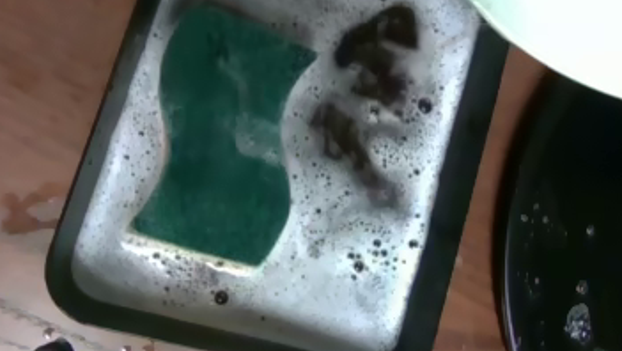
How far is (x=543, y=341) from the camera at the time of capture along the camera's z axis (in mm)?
343

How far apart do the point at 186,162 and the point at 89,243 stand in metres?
0.061

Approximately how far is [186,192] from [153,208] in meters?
0.017

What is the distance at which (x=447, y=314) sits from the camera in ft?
1.105

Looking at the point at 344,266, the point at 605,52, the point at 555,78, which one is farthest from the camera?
the point at 555,78

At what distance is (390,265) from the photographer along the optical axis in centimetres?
31.7

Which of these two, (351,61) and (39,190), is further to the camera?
(351,61)

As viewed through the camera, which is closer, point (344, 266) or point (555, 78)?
point (344, 266)

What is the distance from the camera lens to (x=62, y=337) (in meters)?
0.284

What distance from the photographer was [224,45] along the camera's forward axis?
276mm

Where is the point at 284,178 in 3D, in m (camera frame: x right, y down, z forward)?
(-0.014, 0.001, 0.300)

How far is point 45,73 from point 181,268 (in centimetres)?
11.8

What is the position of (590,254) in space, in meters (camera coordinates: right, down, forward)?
(0.175, 0.049, 0.355)

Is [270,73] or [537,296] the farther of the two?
[537,296]

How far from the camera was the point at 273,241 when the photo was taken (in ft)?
0.967

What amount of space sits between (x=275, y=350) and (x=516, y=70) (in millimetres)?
220

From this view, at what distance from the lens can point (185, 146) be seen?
0.918 ft

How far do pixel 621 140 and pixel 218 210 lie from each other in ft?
0.854

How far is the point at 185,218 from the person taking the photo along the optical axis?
27.2 centimetres

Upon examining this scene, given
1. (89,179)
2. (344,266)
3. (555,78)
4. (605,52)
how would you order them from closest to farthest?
(605,52) → (89,179) → (344,266) → (555,78)

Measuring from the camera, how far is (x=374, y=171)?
12.48 inches

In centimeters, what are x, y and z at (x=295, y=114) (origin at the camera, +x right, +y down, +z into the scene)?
(-0.8, -3.2, 30.6)

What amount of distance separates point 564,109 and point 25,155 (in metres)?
0.305
